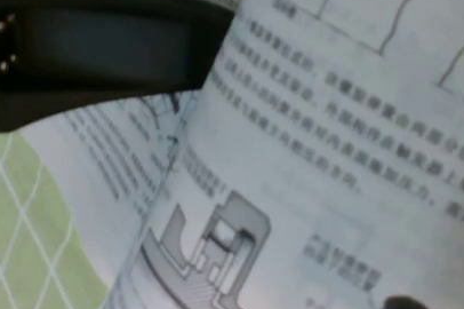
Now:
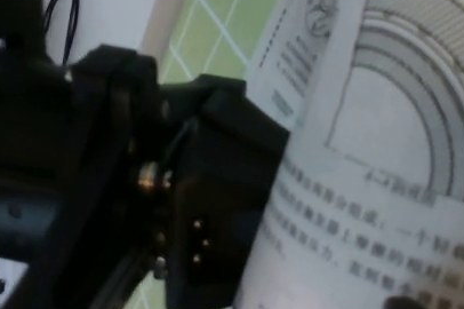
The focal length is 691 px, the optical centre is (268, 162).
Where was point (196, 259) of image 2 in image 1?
[2, 67]
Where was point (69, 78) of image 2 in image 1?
out of view
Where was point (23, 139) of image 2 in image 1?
out of view
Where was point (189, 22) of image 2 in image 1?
out of view
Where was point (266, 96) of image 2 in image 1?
out of view
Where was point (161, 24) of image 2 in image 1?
out of view
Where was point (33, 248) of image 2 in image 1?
out of view
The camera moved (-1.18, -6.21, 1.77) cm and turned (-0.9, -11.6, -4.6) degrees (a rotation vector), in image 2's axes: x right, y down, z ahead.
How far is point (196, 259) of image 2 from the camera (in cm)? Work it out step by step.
Match in image 1: (2, 67)
Lens distortion: small
With the camera's turn undone = (2, 67) rotated by (0.9, 11.6, 4.6) degrees = (161, 47)
Disparity in y = 47 − 259 = -212 px
Pixels from centre = 47 − 162 = -115 px
Depth = (focal length × move down − pixels from centre × move ahead) ÷ disparity = (691 × (-6.21) − (-115) × 1.77) ÷ (-212) = (-4291.11 − (-203.55)) ÷ (-212) = -4087.56 ÷ (-212) = 19.3 cm
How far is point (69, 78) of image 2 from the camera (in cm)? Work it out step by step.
Match in image 1: out of view, so can't triangulate
Estimated depth ≈ 19.7 cm
